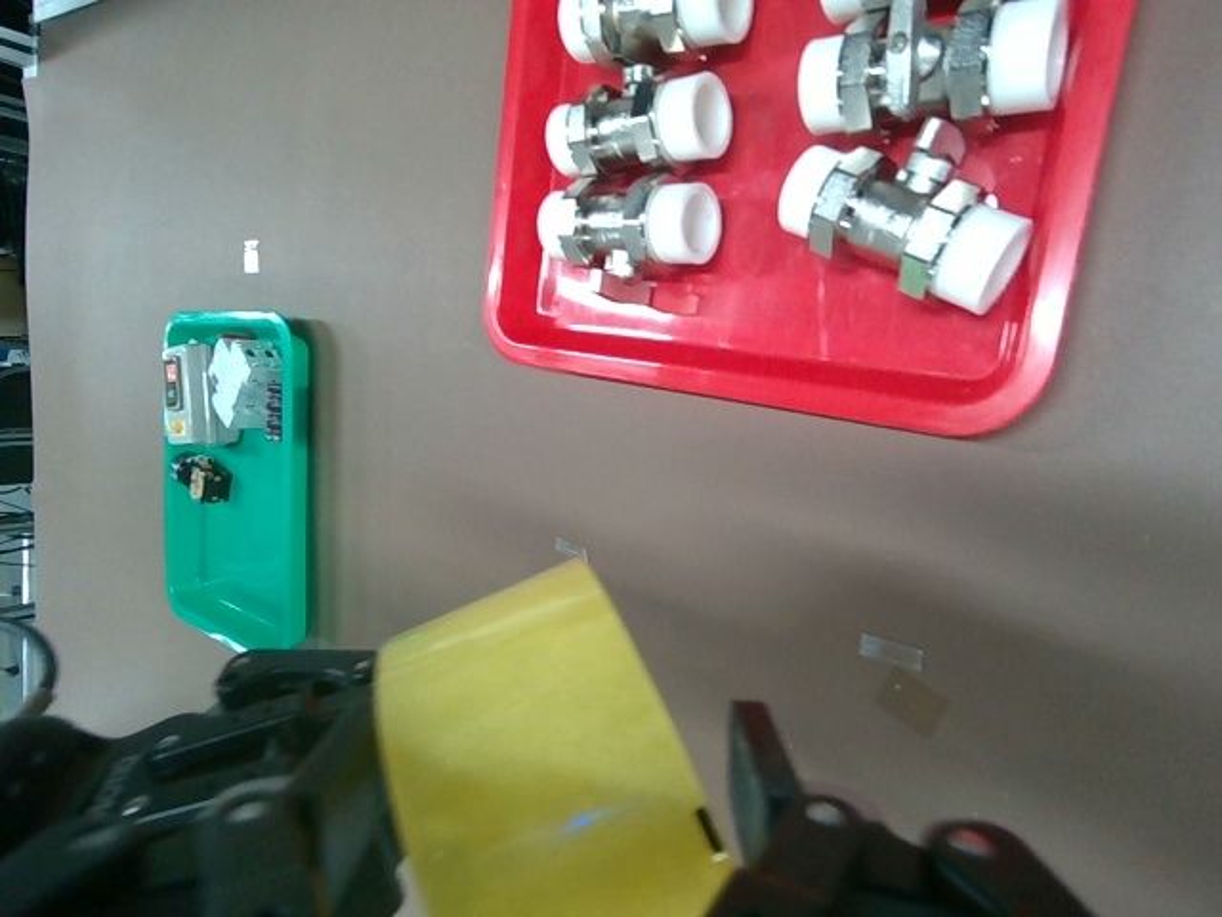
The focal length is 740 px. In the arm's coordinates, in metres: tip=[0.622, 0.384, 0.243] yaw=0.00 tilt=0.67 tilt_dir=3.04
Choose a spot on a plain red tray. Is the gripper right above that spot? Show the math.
Plain red tray: at (791, 329)
Spot straight below the gripper: (567, 730)
Error right in the picture ≈ -0.056 m, after correcting for the viewing angle (in raw pixels, the point is right of the landing spot)
Error up in the picture ≈ 0.116 m
Picture right, in the arm's axes = (cos(yaw), sin(yaw)) = (cos(0.00), sin(0.00)) = (1.000, 0.000)
Picture up, in the arm's axes = (-sin(yaw), cos(yaw)) = (0.000, 1.000)
Move = error right * picture right + error up * picture up = -0.056 * (1.000, 0.000) + 0.116 * (0.000, 1.000) = (-0.056, 0.116) m
Goal = tip + move = (0.622, 0.384) + (-0.056, 0.116) = (0.566, 0.500) m
Length of the move = sqrt((-0.056)^2 + 0.116^2) = 0.129 m
Lined up (within 0.02 m)? 0.129 >= 0.02, so no
